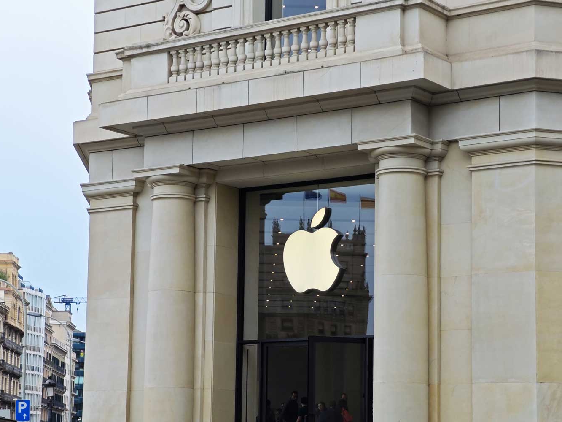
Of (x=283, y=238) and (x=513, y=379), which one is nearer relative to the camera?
(x=513, y=379)

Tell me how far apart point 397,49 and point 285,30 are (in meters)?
2.57

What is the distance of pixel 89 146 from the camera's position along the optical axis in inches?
931

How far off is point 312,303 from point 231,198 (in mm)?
2774

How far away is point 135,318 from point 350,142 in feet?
19.7

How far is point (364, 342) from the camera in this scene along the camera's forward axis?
20332 millimetres

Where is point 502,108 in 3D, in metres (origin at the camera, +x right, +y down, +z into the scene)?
(3.72, -1.72, 18.63)

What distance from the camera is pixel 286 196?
22.0 metres

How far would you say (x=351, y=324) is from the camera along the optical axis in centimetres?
2063

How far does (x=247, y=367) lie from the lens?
21.8 metres

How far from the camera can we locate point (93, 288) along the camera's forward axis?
75.3 ft

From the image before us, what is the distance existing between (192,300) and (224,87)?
411cm

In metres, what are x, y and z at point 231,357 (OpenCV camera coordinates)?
(-0.96, 2.85, 21.61)

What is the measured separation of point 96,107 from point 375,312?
8453 millimetres

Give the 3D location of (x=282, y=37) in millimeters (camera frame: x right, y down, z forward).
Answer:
(24, -3252, 20844)

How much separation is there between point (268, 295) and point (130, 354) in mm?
3008

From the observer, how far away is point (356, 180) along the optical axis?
2103 cm

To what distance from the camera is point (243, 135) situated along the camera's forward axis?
20717 millimetres

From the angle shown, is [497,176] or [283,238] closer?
[497,176]

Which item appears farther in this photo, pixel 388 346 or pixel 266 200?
pixel 266 200

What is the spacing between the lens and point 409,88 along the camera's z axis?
61.5 feet
